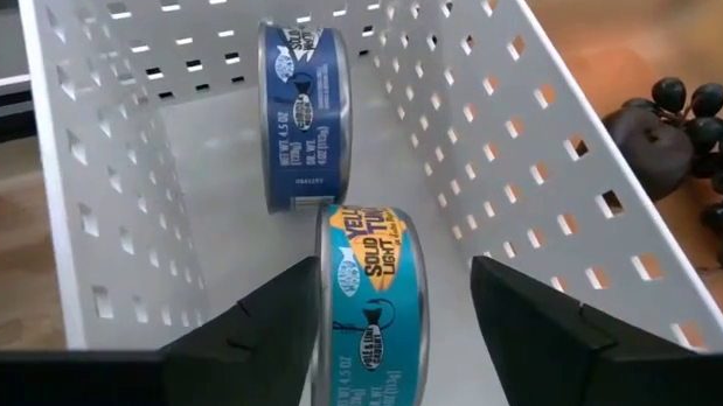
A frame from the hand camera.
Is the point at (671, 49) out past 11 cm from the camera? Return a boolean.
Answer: true
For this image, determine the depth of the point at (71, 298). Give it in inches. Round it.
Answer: Looks like 3 in.
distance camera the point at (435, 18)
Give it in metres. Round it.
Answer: That's 0.17 m.
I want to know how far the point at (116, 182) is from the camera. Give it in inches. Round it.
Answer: Roughly 5 in from the viewpoint.
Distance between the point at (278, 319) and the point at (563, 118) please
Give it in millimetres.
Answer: My estimate is 105 mm.
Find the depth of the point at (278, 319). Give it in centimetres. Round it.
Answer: The point at (278, 319) sits about 7 cm away.
